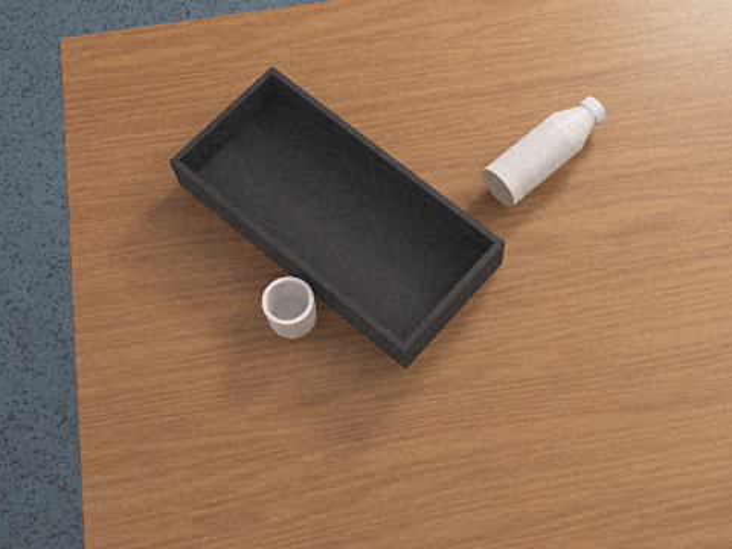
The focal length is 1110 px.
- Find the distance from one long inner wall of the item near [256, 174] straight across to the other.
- 143 millimeters.
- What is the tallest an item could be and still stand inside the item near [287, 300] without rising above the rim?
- 40 millimeters.
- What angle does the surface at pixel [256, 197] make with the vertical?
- 90 deg.
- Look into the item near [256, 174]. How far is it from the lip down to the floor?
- 46 millimeters.
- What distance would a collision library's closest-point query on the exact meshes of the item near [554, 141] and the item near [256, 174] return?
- 53 millimeters.
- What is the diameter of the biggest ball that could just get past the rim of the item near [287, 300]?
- 43 millimeters.
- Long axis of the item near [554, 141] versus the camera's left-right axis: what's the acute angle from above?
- 41 deg.
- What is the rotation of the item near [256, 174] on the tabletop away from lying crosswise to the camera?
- 42 deg.
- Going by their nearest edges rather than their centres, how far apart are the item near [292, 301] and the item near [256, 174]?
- 6 millimeters.
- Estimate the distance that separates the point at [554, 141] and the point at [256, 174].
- 328 millimeters.
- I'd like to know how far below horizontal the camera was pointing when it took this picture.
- 66 deg.
